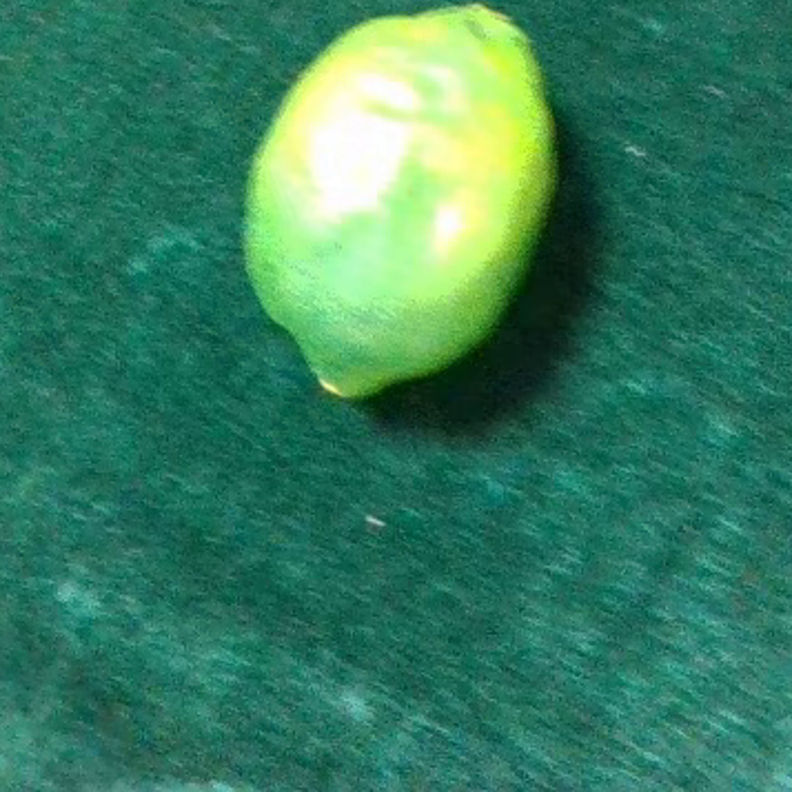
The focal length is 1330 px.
**Distance from the end of the fingers to the fruit at (404,160), please.
1: 15.3 cm
2: 25.1 cm**
1

